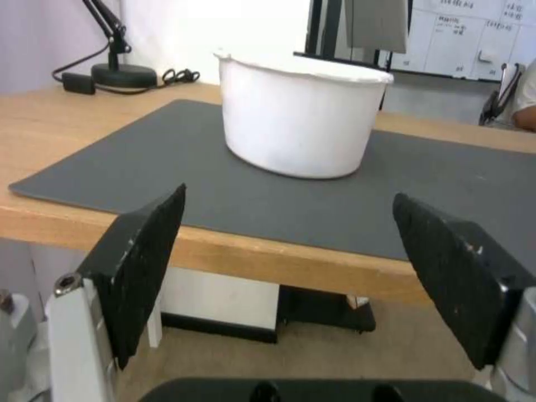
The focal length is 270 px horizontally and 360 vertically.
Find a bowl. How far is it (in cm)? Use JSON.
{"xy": [305, 117], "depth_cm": 28.4}
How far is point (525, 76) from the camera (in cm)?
171.6
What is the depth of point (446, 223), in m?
0.092
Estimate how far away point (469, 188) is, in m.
0.362
